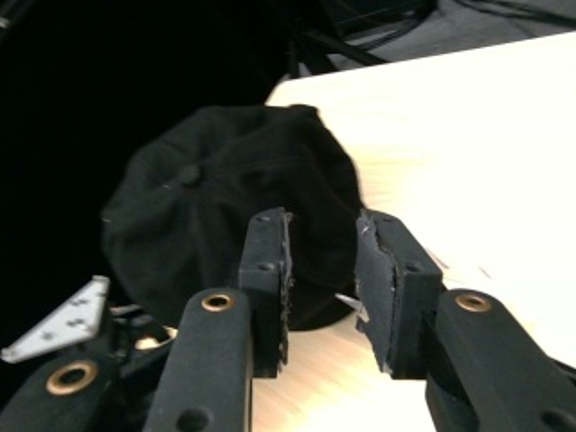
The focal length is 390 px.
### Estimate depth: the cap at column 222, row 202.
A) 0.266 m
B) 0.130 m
A)

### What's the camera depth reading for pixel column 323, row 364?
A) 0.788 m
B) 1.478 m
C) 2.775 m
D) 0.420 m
D)

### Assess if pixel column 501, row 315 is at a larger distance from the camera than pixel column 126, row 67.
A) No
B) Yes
A)

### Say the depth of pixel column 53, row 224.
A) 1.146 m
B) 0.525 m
A)

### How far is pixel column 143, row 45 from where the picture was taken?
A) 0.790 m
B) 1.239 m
B)

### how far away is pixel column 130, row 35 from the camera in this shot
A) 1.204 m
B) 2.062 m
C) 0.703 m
A)

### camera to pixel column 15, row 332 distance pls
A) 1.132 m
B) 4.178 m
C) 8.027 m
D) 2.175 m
A)

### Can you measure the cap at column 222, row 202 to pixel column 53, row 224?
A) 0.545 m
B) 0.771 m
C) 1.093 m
C)

